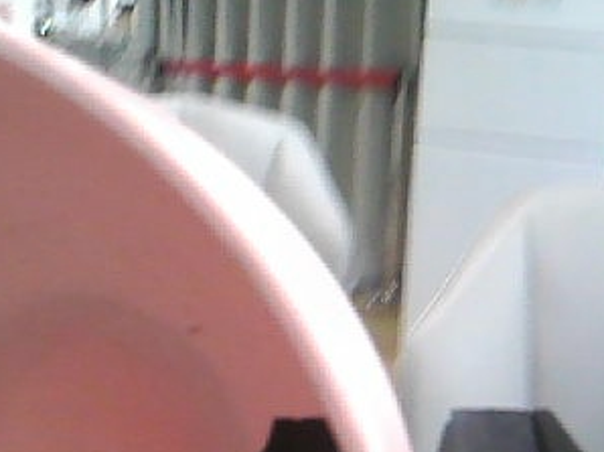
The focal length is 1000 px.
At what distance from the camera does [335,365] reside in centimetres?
9.2

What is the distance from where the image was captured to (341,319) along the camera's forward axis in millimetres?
108

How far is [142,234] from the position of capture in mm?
138

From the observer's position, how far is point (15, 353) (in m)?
0.157

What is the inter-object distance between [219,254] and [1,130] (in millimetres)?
32

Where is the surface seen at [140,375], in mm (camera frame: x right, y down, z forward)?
(-24, 22, 152)

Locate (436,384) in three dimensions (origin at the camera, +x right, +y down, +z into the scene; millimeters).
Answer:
(120, 141, 885)

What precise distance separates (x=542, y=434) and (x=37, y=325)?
0.268ft

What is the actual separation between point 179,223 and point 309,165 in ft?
4.222

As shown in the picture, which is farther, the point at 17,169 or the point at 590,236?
the point at 590,236

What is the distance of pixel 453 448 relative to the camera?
0.350 feet

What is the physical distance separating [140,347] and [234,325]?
0.019 meters

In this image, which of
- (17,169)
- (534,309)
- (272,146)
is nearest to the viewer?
(17,169)

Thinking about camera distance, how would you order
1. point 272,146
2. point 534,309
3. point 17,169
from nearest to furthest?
1. point 17,169
2. point 534,309
3. point 272,146

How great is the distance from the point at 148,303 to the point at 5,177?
0.026 m

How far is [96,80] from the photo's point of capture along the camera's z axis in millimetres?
102

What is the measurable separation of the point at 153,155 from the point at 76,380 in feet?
0.219

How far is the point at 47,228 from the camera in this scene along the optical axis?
0.144 meters

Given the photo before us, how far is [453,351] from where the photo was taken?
2.941 ft

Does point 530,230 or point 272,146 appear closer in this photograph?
point 530,230

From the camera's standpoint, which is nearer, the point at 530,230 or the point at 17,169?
the point at 17,169

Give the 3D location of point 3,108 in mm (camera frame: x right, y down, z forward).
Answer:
(-37, -15, 128)

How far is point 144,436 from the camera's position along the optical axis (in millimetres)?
153
